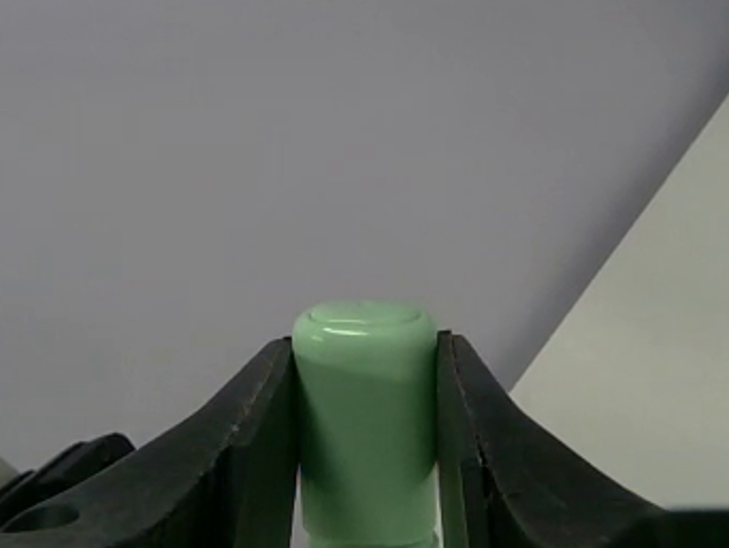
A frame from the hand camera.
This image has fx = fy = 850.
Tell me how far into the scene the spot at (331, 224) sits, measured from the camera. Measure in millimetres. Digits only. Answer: 598
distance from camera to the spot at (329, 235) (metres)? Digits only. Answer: 0.60
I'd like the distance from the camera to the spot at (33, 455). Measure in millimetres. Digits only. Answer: 577
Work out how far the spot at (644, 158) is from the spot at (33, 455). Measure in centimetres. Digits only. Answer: 50
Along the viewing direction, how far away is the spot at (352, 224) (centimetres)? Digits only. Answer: 60
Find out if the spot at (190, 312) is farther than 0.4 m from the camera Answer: Yes
